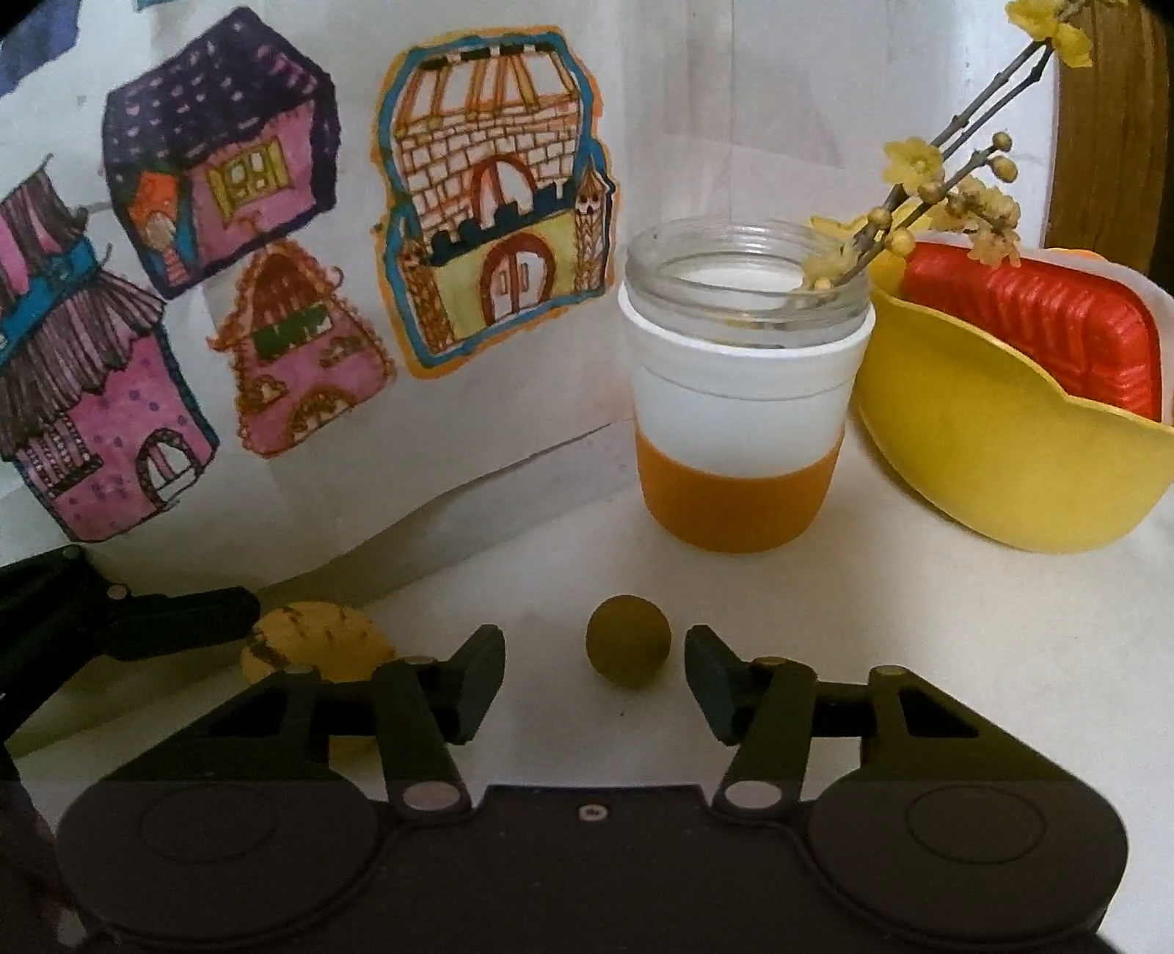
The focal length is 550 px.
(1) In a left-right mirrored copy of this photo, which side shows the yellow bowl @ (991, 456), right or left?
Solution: Left
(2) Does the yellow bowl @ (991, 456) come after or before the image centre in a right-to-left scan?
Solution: Before
